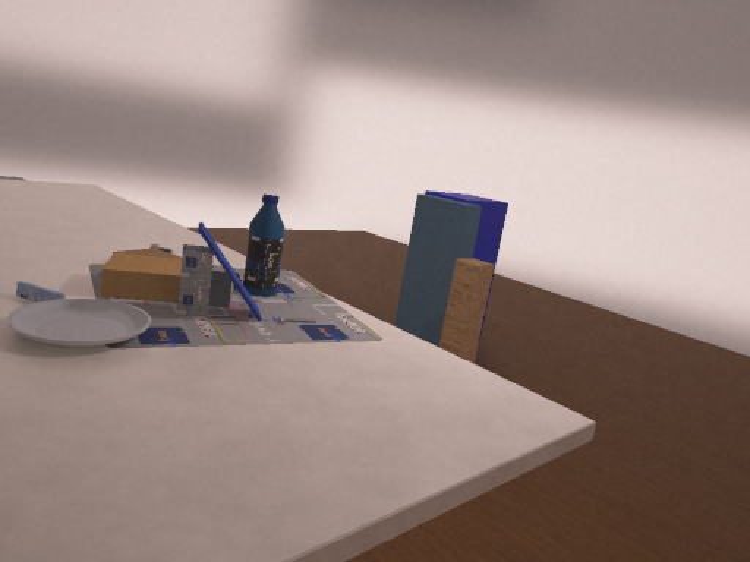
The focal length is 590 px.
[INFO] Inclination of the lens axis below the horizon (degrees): 13
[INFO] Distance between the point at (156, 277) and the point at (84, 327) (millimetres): 174
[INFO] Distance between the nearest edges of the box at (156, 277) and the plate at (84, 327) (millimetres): 72
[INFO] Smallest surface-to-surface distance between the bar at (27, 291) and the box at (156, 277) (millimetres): 76
